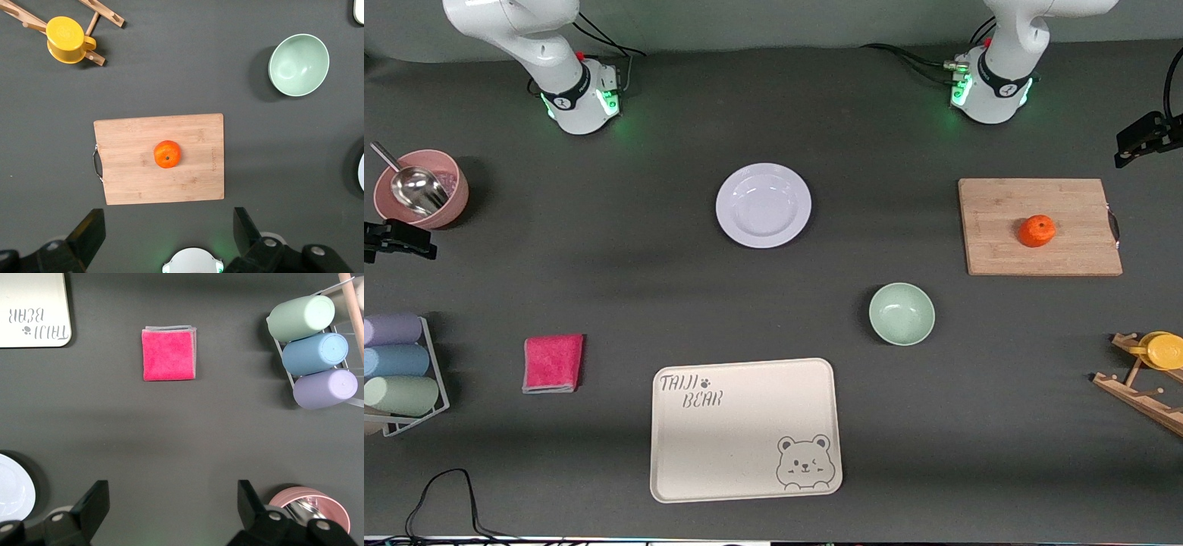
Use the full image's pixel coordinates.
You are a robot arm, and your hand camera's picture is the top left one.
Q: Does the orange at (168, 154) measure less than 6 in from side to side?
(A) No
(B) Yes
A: (B) Yes
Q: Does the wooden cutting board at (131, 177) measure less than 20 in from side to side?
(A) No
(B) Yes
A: (B) Yes
